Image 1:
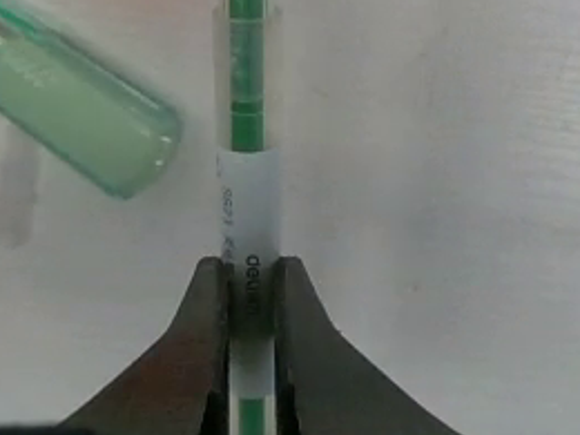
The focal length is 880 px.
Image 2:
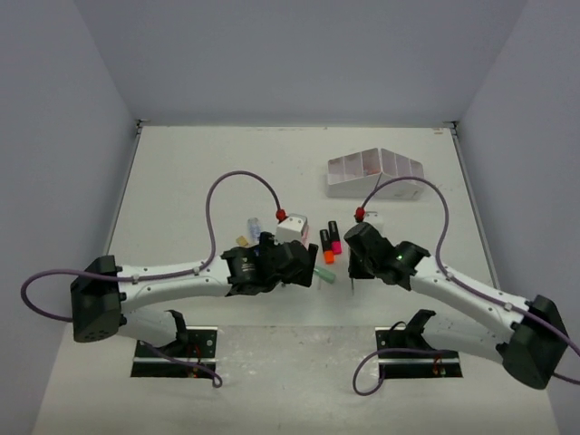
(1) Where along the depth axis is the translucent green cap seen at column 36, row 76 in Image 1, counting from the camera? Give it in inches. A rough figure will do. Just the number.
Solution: 8
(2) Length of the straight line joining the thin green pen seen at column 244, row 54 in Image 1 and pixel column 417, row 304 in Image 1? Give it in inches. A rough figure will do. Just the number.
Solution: 5
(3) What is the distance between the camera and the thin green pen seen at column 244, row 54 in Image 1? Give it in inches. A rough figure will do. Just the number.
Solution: 5
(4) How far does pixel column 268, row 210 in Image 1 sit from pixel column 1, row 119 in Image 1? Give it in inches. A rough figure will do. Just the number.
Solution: 5
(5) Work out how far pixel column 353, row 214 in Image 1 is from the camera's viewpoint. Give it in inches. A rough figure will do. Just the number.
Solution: 9
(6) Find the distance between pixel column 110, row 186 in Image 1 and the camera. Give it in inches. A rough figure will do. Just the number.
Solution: 9
